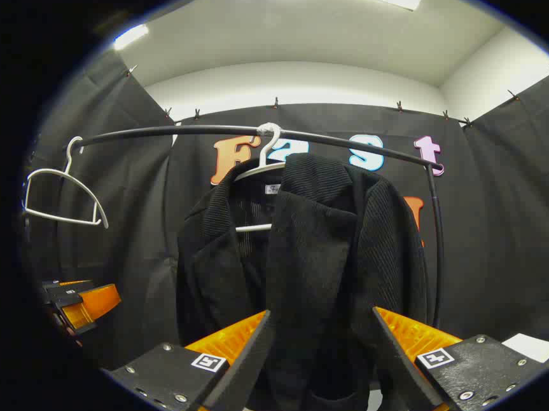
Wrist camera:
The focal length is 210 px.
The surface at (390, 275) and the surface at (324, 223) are 9.4cm apart.
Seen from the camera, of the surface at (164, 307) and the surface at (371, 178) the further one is the surface at (164, 307).
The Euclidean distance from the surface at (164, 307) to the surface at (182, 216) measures 58.1cm.
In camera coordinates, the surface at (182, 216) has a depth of 104.4cm.
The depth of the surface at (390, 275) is 16.2cm.
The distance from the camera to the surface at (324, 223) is 21.4cm.
